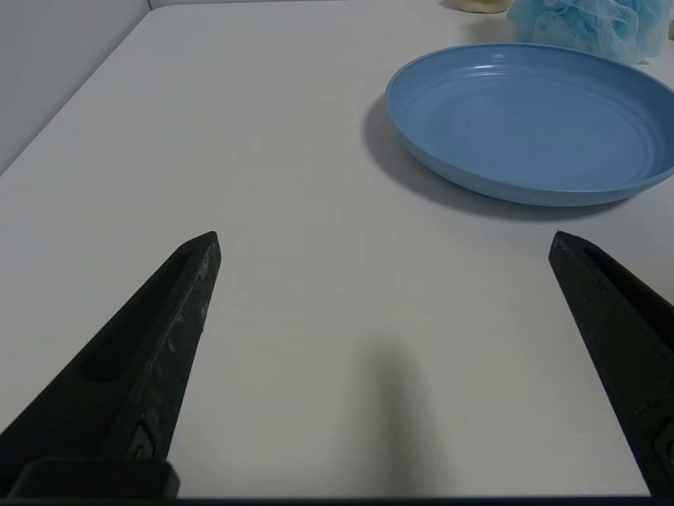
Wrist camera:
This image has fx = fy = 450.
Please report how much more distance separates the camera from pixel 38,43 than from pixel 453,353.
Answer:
153 mm
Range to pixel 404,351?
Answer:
210 mm
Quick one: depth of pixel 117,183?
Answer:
309 mm
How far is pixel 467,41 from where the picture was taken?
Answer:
452 mm
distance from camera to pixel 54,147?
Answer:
344 mm
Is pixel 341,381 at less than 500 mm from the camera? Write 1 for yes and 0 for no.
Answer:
1
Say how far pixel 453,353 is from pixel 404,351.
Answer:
23 mm
